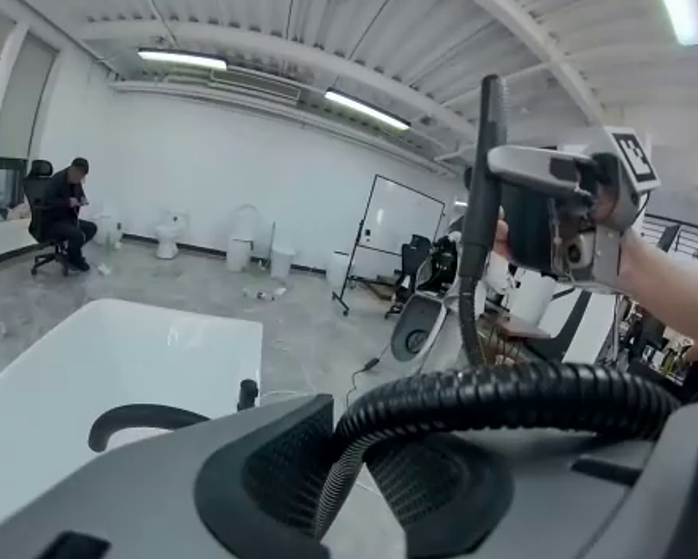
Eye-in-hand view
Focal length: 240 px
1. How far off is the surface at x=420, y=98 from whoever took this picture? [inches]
99.4 inches
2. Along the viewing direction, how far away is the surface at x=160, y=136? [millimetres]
2897 millimetres
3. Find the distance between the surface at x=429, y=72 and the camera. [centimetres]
203.2 centimetres
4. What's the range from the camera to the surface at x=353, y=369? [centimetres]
189.1 centimetres
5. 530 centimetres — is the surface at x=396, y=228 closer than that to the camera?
Yes
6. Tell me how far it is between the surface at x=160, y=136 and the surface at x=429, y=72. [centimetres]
397.1 centimetres
